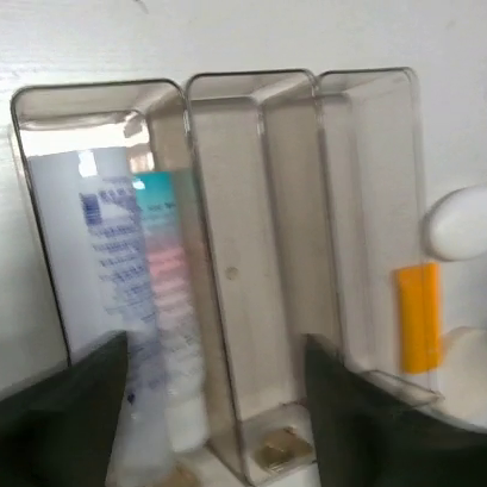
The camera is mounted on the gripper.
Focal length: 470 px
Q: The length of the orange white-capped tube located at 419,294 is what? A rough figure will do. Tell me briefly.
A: close to 9 cm
